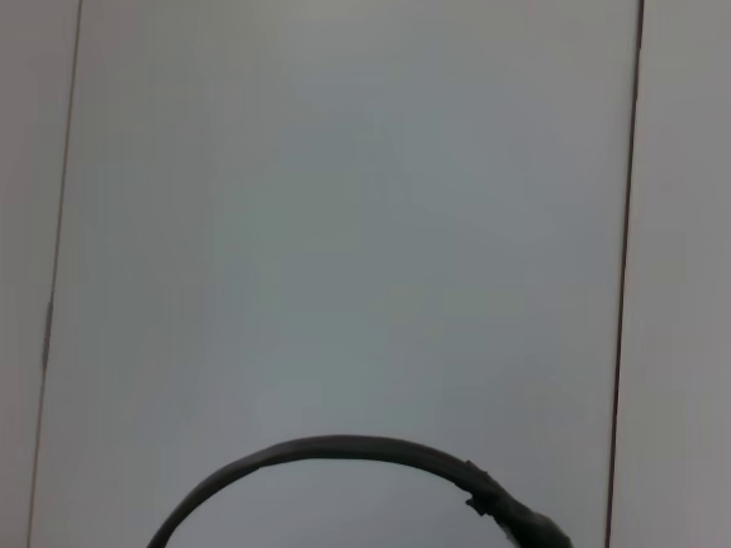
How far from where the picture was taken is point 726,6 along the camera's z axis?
0.404m

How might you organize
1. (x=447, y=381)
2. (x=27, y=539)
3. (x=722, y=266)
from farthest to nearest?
(x=27, y=539) → (x=447, y=381) → (x=722, y=266)

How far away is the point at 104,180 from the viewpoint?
55.5cm

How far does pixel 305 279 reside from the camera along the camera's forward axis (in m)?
0.488

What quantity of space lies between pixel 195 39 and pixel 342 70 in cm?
11.6

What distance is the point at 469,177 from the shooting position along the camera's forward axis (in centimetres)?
45.1

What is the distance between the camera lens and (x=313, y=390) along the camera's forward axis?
48.2 cm

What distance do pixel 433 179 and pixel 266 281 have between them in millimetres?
129

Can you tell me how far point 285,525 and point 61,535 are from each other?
0.181 metres

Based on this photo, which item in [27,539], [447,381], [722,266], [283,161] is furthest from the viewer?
[27,539]

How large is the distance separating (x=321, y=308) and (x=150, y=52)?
0.226m

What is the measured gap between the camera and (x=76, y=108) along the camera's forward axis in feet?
1.865

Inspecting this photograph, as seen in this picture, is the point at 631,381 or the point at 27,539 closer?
the point at 631,381

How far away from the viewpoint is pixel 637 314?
1.350 feet

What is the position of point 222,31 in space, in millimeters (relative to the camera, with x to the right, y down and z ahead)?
(-97, -166, 524)

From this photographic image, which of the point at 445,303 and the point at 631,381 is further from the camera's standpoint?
the point at 445,303

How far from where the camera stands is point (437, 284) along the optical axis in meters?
0.455

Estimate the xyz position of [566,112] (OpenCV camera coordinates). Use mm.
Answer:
(113, -91, 432)

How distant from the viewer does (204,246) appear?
0.519 m

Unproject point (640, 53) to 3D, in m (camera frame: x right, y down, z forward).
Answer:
(0.150, -0.120, 0.420)

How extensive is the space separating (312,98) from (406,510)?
0.263m

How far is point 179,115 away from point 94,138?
74 mm

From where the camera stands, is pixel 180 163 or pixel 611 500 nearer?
pixel 611 500
